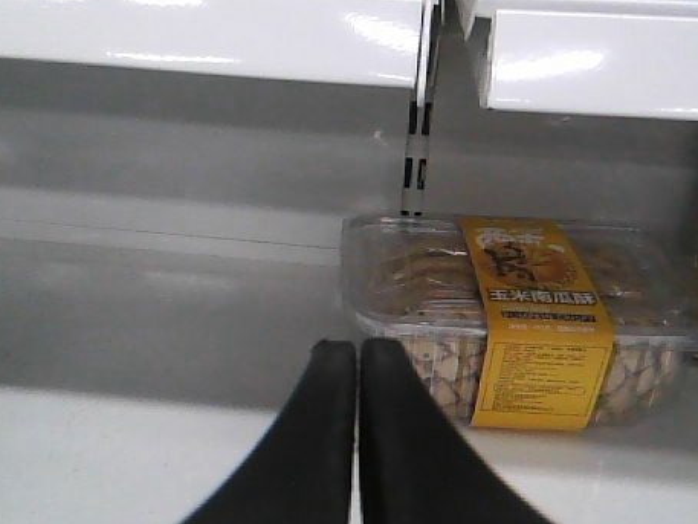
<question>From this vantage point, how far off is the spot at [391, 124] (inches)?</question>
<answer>I'd say 24.3 inches.</answer>
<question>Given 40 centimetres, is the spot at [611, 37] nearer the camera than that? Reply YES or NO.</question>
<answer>YES</answer>
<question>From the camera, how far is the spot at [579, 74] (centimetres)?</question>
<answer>Close to 21.0 centimetres.</answer>
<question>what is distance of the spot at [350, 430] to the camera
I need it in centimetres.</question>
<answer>9.2 centimetres.</answer>
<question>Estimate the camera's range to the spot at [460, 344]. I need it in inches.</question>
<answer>I'd say 17.7 inches.</answer>
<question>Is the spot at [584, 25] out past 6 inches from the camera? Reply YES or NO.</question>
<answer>YES</answer>
